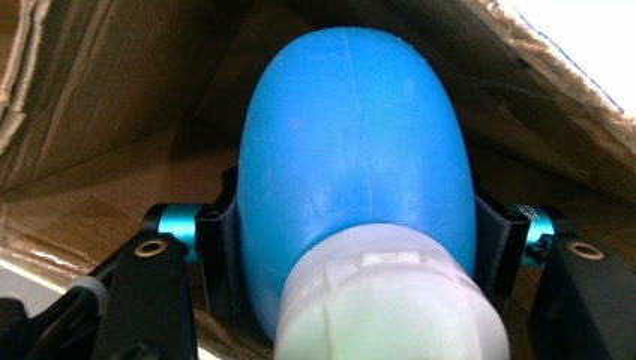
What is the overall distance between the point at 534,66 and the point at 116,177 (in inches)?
4.74

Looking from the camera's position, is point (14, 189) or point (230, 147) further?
point (230, 147)

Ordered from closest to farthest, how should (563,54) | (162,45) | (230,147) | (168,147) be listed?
(563,54)
(162,45)
(168,147)
(230,147)

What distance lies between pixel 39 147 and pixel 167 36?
0.056 meters

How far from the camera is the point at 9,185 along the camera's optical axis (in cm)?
7.3

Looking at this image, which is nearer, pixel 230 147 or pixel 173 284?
pixel 173 284

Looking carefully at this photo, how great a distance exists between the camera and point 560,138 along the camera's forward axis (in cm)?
9.0

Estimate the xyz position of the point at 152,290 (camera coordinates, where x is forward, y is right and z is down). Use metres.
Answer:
(0.063, -0.032, 0.022)

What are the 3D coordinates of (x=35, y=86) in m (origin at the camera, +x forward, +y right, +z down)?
(0.063, -0.056, -0.018)

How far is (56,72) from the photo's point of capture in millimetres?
67

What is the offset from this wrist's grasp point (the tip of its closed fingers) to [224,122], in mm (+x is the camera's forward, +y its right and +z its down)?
(105, -73, -46)

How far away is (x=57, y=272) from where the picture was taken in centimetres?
7.2

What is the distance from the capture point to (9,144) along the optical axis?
0.066 metres

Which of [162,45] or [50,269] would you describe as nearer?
[50,269]

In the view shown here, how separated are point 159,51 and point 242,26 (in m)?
0.105

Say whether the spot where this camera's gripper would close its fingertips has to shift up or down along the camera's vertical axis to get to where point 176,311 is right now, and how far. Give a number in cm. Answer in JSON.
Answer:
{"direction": "down", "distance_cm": 1.7}

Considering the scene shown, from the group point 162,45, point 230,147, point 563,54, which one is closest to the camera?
point 563,54

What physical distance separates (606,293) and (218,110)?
208mm

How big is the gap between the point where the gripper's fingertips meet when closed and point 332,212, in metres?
0.037

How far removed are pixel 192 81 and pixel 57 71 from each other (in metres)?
0.107

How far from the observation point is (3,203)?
73 millimetres

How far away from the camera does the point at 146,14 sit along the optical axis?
0.090m

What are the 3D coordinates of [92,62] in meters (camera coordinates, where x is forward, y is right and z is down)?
(0.077, -0.054, -0.028)

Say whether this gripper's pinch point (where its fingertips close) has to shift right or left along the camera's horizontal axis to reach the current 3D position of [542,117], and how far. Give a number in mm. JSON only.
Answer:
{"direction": "right", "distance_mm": 49}

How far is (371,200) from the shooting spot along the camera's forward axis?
3.04 inches

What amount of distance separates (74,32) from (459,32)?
0.083 m

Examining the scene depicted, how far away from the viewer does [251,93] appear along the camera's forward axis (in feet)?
0.704
